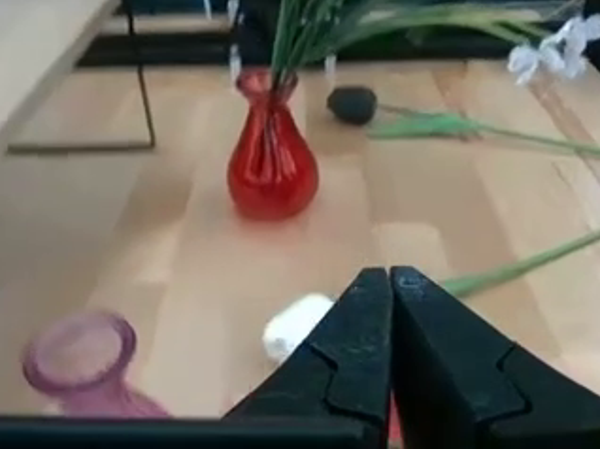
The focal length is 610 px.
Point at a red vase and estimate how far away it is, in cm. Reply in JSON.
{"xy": [274, 163], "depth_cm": 43.8}
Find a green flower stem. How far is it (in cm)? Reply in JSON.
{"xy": [483, 282], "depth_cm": 40.0}
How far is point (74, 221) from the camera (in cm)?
46.1
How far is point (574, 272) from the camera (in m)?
0.41
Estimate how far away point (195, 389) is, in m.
0.34
